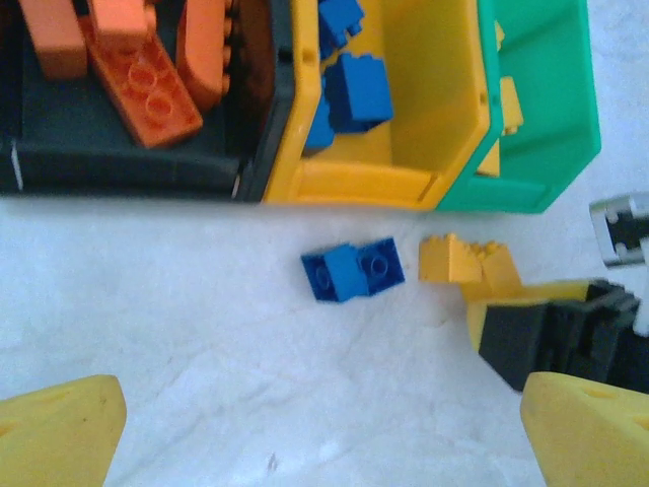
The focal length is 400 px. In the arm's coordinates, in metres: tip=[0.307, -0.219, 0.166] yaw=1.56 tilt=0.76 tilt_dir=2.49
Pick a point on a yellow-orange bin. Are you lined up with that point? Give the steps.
Yellow-orange bin: at (429, 63)
Spot straight below the gripper: (189, 340)
Offset right in the picture ≈ 0.132 m
Offset up in the picture ≈ 0.172 m
Picture right, in the arm's axes = (cos(yaw), sin(yaw)) = (cos(1.56), sin(1.56)) = (0.011, 1.000)
Picture up, in the arm's axes = (-sin(yaw), cos(yaw)) = (-1.000, 0.011)
Move = offset right * picture right + offset up * picture up = 0.132 * (0.011, 1.000) + 0.172 * (-1.000, 0.011) = (-0.171, 0.134) m
New position = tip + move = (0.307, -0.219) + (-0.171, 0.134) = (0.136, -0.085) m
Distance to move = sqrt((-0.171)^2 + 0.134^2) = 0.217 m
Lined up (within 0.02 m)? 0.217 >= 0.02, so no
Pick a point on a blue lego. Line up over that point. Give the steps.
Blue lego: at (357, 90)
Spot straight below the gripper: (189, 340)
Offset right in the picture ≈ 0.083 m
Offset up in the picture ≈ 0.146 m
Picture right, in the arm's axes = (cos(yaw), sin(yaw)) = (cos(1.56), sin(1.56)) = (0.011, 1.000)
Picture up, in the arm's axes = (-sin(yaw), cos(yaw)) = (-1.000, 0.011)
Move = offset right * picture right + offset up * picture up = 0.083 * (0.011, 1.000) + 0.146 * (-1.000, 0.011) = (-0.145, 0.085) m
New position = tip + move = (0.307, -0.219) + (-0.145, 0.085) = (0.162, -0.134) m
Distance to move = sqrt((-0.145)^2 + 0.085^2) = 0.168 m
Lined up to begin with (within 0.02 m)? 0.168 >= 0.02, so no
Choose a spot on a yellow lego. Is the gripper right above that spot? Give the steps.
Yellow lego: at (447, 259)
Spot straight below the gripper: (189, 340)
Offset right in the picture ≈ 0.163 m
Offset up in the picture ≈ 0.049 m
Picture right, in the arm's axes = (cos(yaw), sin(yaw)) = (cos(1.56), sin(1.56)) = (0.011, 1.000)
Picture up, in the arm's axes = (-sin(yaw), cos(yaw)) = (-1.000, 0.011)
Move = offset right * picture right + offset up * picture up = 0.163 * (0.011, 1.000) + 0.049 * (-1.000, 0.011) = (-0.047, 0.164) m
New position = tip + move = (0.307, -0.219) + (-0.047, 0.164) = (0.260, -0.055) m
Distance to move = sqrt((-0.047)^2 + 0.164^2) = 0.171 m
Lined up (within 0.02 m)? 0.171 >= 0.02, so no
